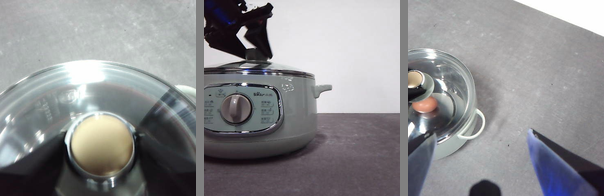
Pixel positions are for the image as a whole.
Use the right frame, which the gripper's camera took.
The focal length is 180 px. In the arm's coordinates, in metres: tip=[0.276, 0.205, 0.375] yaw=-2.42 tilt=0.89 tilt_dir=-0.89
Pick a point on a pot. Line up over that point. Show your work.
Pot: pixel (470, 130)
Spot straight below the gripper: (472, 182)
Offset right in the image ≈ -0.009 m
Offset up in the image ≈ 0.102 m
Image right, in the arm's axes = (cos(yaw), sin(yaw)) = (cos(-2.42), sin(-2.42)) = (-0.751, -0.661)
Image up, in the arm's axes = (-sin(yaw), cos(yaw)) = (0.661, -0.751)
Move = offset right * image right + offset up * image up = -0.009 * (-0.751, -0.661) + 0.102 * (0.661, -0.751) = (0.074, -0.071) m
New position = tip + move = (0.276, 0.205) + (0.074, -0.071) = (0.350, 0.134) m
Distance to move = sqrt(0.074^2 + (-0.071)^2) = 0.103 m
Lined up before the move (within 0.02 m)? 0.103 >= 0.02, so no
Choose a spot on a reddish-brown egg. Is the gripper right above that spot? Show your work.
Reddish-brown egg: pixel (424, 105)
Spot straight below the gripper: (472, 182)
Offset right in the image ≈ -0.122 m
Offset up in the image ≈ 0.161 m
Image right, in the arm's axes = (cos(yaw), sin(yaw)) = (cos(-2.42), sin(-2.42)) = (-0.751, -0.661)
Image up, in the arm's axes = (-sin(yaw), cos(yaw)) = (0.661, -0.751)
Move = offset right * image right + offset up * image up = -0.122 * (-0.751, -0.661) + 0.161 * (0.661, -0.751) = (0.198, -0.040) m
New position = tip + move = (0.276, 0.205) + (0.198, -0.040) = (0.474, 0.165) m
Distance to move = sqrt(0.198^2 + (-0.040)^2) = 0.202 m
Lined up (within 0.02 m)? 0.202 >= 0.02, so no
